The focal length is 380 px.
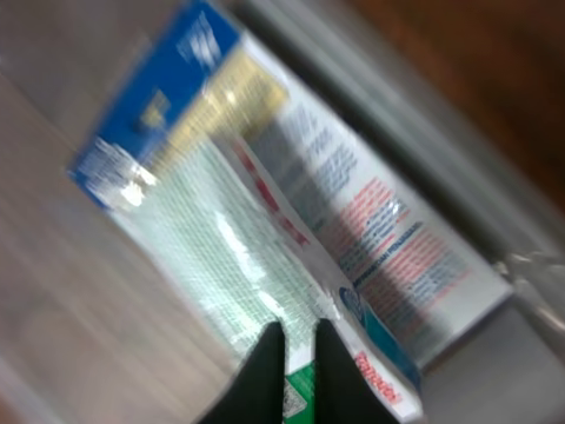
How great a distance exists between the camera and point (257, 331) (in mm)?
133

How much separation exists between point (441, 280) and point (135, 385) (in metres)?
0.185

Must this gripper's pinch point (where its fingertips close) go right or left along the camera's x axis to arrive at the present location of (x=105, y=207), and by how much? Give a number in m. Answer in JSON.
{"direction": "left", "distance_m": 0.082}

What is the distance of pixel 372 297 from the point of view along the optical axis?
146 mm

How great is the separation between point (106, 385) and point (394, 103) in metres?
0.226

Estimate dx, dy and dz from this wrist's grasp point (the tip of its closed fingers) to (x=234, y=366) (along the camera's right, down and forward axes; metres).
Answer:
(-0.029, 0.049, 0.112)

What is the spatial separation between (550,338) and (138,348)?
0.211 meters

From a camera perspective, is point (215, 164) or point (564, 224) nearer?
point (215, 164)

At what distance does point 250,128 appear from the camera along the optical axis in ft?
0.483

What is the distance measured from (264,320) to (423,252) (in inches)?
2.48

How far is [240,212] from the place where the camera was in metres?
0.125

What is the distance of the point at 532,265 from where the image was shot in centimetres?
16.3

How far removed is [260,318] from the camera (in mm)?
130

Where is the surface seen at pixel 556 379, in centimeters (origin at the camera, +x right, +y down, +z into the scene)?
(12.6, 7.7, 16.8)

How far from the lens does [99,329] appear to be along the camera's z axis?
0.224 meters

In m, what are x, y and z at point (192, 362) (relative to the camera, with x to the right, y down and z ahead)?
(-0.049, 0.083, 0.214)

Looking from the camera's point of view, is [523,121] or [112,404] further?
[112,404]

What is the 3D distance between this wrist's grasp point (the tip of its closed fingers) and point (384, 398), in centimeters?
5.1

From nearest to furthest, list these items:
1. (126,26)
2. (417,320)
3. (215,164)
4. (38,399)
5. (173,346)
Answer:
(215,164)
(417,320)
(126,26)
(173,346)
(38,399)

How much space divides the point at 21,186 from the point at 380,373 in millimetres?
213

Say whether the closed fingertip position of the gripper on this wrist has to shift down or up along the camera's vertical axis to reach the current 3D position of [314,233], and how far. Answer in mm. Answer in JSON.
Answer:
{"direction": "up", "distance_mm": 26}

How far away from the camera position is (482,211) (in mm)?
164

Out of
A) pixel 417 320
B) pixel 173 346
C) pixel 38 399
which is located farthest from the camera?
pixel 38 399

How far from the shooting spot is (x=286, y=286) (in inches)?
4.91

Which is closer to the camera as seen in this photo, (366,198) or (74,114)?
(366,198)

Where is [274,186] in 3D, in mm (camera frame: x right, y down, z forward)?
(-3, -9, 142)

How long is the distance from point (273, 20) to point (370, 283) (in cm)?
12.1
